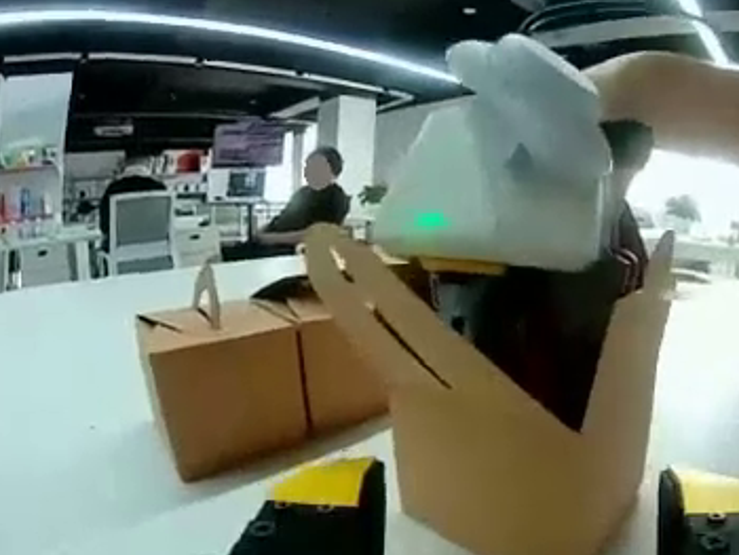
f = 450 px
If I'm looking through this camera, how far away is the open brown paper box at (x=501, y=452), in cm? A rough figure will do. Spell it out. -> fifteen centimetres
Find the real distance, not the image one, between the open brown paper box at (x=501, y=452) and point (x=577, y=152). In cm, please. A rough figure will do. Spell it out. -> eleven centimetres
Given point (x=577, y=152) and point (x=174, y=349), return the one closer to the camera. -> point (x=577, y=152)
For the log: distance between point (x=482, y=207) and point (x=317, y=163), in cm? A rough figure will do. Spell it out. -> two hundred sixty-six centimetres
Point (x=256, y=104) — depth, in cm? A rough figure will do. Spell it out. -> five hundred ninety-five centimetres
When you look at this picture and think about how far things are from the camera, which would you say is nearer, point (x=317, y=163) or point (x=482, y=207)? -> point (x=482, y=207)
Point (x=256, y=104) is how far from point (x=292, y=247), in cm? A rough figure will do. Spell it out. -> four hundred twenty-nine centimetres
